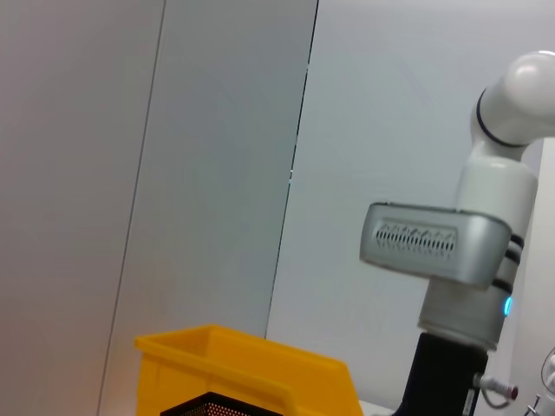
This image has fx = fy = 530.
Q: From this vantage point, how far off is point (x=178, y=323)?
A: Around 69.6 centimetres
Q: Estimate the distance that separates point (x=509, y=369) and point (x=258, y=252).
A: Around 42.3 centimetres
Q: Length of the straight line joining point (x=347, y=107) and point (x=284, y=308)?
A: Around 37.3 centimetres
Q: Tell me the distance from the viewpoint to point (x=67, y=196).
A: Around 50.6 centimetres
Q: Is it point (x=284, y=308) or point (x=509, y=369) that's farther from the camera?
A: Point (x=284, y=308)
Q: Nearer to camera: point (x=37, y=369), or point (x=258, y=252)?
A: Point (x=37, y=369)
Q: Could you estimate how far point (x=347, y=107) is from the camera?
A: Around 92.7 centimetres
